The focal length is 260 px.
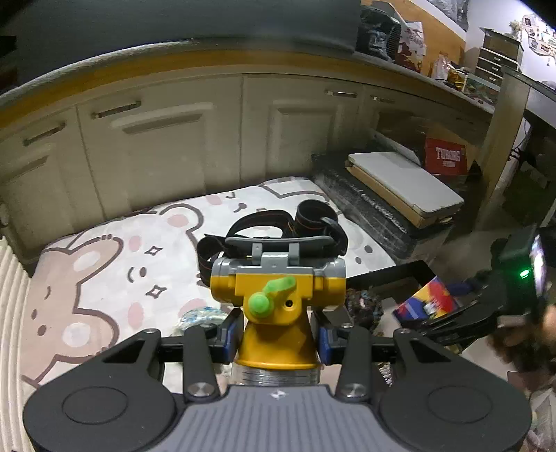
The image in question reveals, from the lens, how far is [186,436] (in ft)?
0.141

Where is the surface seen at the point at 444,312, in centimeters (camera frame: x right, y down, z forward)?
(23.4, 8.3, 30.0)

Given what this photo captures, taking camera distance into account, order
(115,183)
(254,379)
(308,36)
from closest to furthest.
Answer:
(254,379) → (308,36) → (115,183)

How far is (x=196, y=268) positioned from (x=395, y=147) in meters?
0.585

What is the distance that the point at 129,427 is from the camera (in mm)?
41

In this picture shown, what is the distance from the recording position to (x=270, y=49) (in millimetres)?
404

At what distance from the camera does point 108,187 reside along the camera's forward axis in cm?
47.7

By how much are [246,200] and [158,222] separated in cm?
21.0

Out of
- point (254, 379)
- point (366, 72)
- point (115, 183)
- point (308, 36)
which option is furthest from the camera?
point (366, 72)

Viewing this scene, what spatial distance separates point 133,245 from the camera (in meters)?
0.464

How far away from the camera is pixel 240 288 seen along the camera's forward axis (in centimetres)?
12.4

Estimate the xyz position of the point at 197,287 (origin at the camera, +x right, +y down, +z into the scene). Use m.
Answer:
(-0.131, 0.056, 0.410)

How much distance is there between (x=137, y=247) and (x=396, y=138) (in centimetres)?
83.2

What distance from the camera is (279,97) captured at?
1.723ft

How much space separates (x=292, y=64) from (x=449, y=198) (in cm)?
45.7

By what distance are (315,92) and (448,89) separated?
613 mm

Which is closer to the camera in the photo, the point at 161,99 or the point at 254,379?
the point at 254,379

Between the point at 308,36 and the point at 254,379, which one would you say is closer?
the point at 254,379

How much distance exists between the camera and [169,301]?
15.09 inches

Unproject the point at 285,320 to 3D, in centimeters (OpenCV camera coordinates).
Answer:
(0.4, 3.0, 11.4)

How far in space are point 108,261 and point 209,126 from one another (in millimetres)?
353

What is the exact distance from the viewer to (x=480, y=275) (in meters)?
0.266

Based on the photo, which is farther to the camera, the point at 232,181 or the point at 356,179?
the point at 232,181
